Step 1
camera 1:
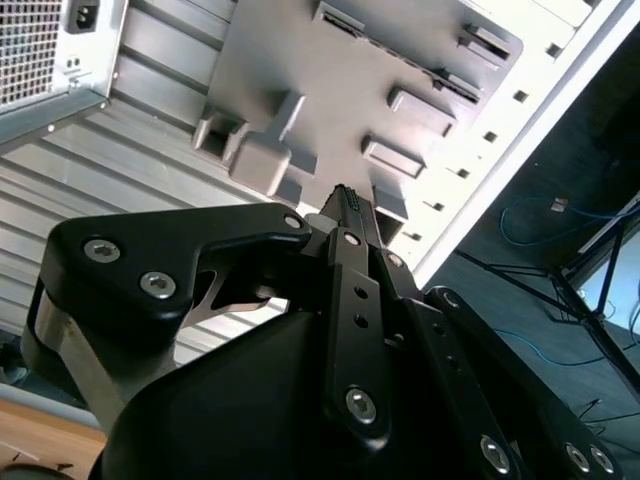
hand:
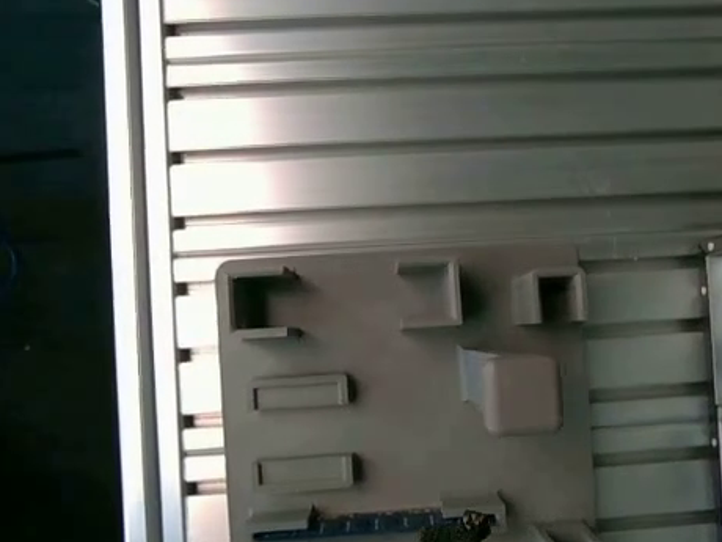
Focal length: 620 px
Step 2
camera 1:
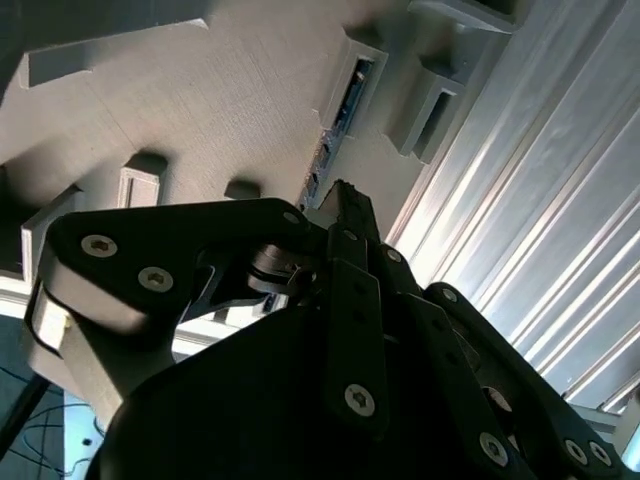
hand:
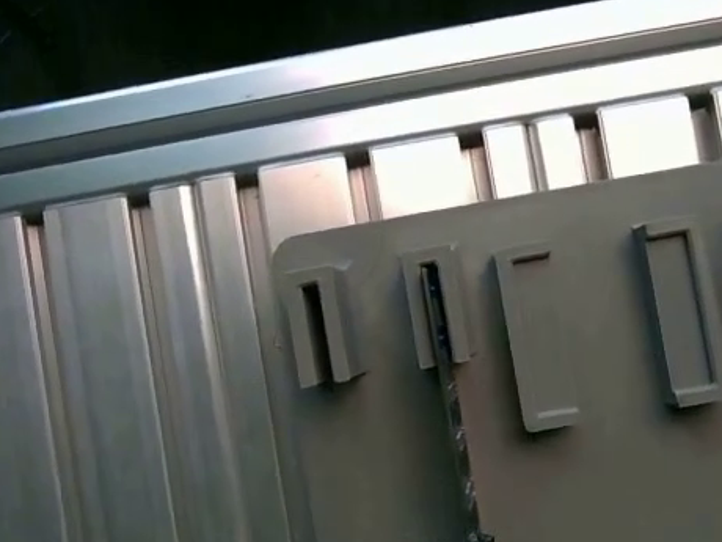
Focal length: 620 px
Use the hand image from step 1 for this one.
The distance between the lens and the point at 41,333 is 122.8cm.
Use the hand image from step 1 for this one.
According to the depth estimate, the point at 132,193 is 38.8cm from the camera.
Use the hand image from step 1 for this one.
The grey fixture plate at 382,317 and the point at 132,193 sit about 16.8cm from each other.
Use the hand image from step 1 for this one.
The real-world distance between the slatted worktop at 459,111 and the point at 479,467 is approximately 21.6cm.
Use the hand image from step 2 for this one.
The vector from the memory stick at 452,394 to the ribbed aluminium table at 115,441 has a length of 11.9cm.
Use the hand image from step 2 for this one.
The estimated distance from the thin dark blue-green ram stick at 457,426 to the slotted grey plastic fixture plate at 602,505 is 5.5cm.
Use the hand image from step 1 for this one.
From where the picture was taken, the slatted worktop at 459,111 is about 38.5cm away.
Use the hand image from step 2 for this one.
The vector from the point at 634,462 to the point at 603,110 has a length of 11.8cm.
